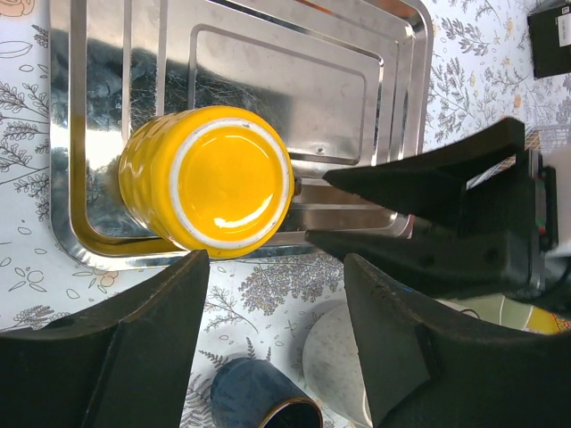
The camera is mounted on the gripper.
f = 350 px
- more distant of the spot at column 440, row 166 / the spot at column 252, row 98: the spot at column 252, row 98
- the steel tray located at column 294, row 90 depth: 300 millimetres
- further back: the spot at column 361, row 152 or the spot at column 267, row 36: the spot at column 361, row 152
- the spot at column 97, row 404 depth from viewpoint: 65 millimetres
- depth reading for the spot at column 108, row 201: 231 millimetres
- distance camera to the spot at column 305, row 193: 320 millimetres
